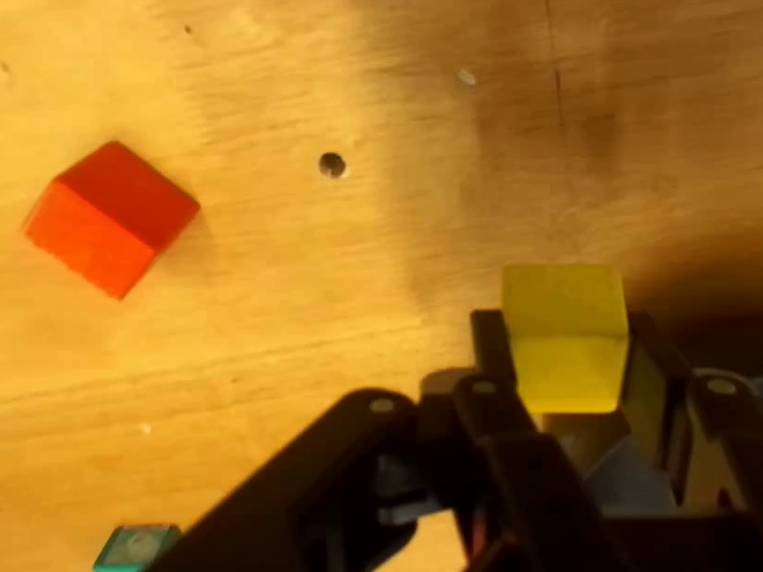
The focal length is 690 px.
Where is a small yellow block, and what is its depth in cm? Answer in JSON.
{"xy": [563, 299], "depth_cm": 16.3}
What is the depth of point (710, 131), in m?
0.222
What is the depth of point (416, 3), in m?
0.208
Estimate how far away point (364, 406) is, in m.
0.117
